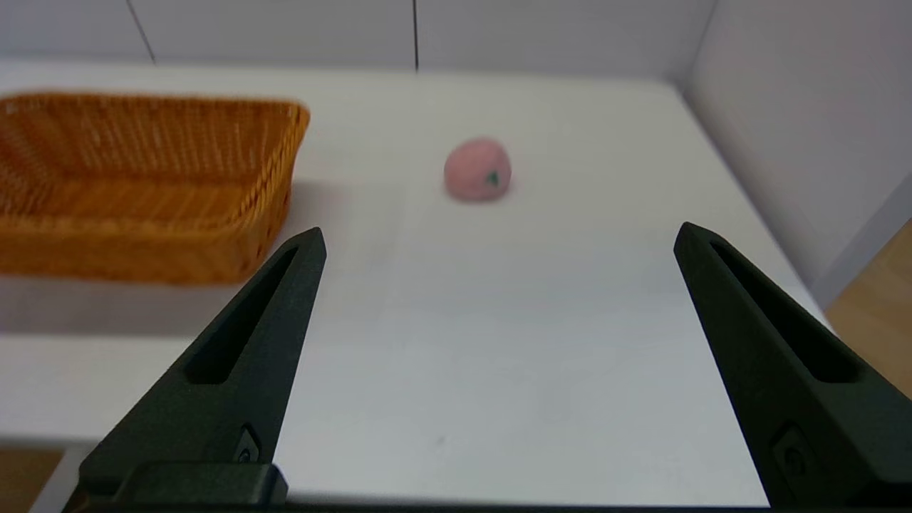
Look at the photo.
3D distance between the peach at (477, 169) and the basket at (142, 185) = 13 in
